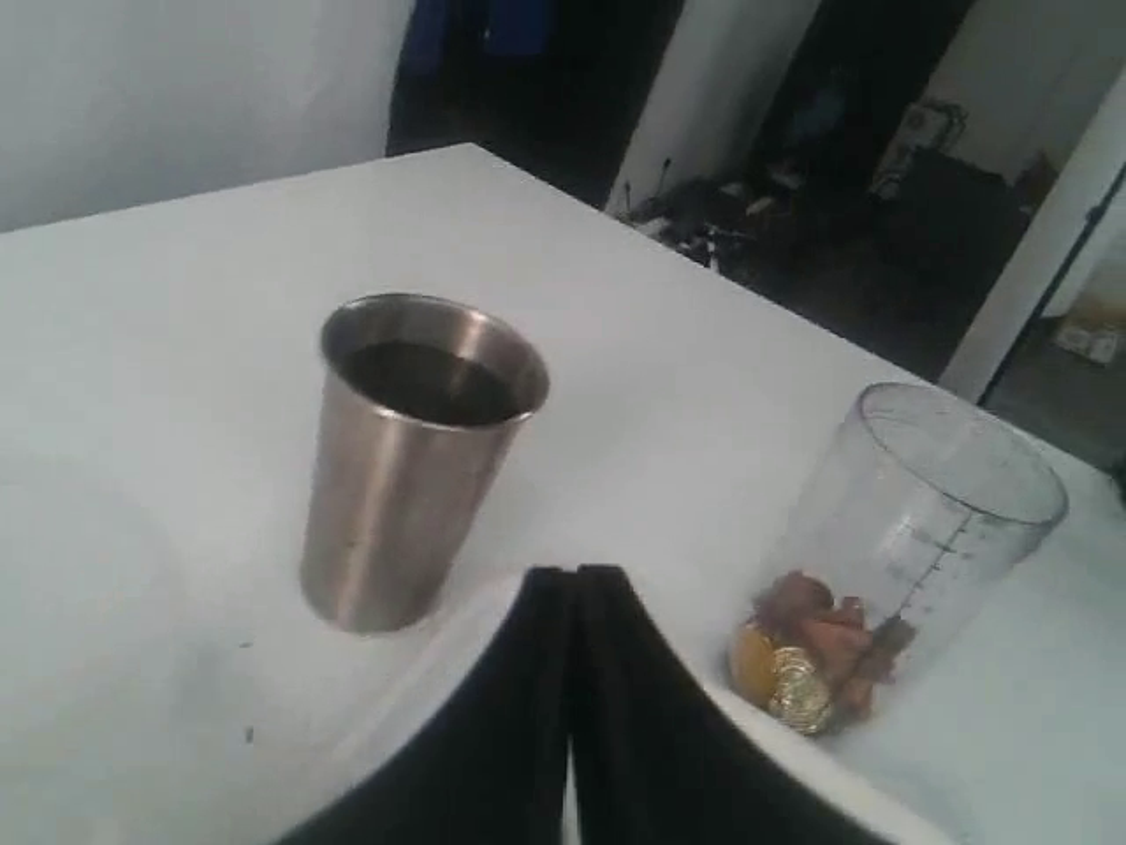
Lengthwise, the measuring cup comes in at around 15.9 cm.
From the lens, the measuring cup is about 32.1 cm away.
